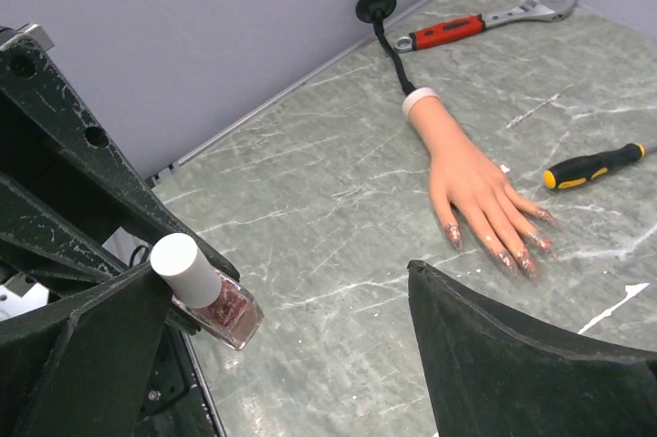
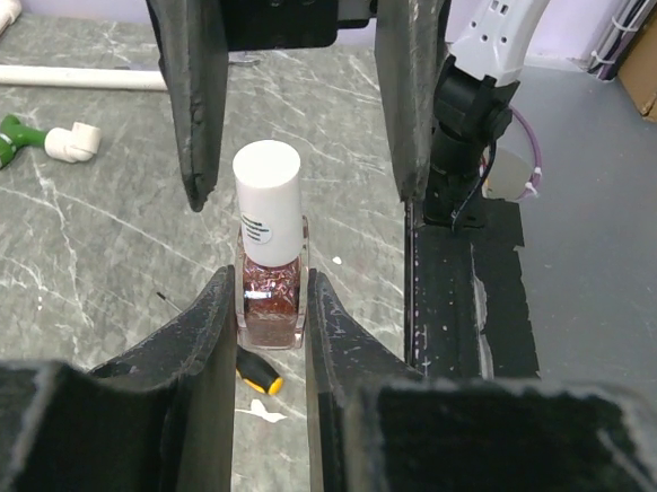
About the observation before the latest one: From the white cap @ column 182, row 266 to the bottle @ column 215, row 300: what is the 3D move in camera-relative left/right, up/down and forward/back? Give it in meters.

Right by 0.005 m, down by 0.016 m, forward by 0.025 m

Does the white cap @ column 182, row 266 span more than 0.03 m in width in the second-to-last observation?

No

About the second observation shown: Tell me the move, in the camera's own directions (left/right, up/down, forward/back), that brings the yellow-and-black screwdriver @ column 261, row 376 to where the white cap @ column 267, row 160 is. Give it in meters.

Right by 0.025 m, up by 0.147 m, back by 0.313 m

